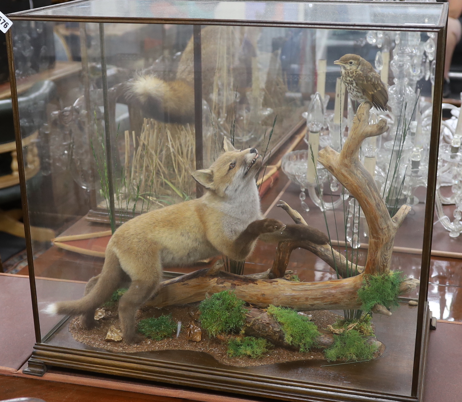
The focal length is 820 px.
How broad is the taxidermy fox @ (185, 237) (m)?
~0.15 m
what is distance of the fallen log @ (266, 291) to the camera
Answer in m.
~1.97 m
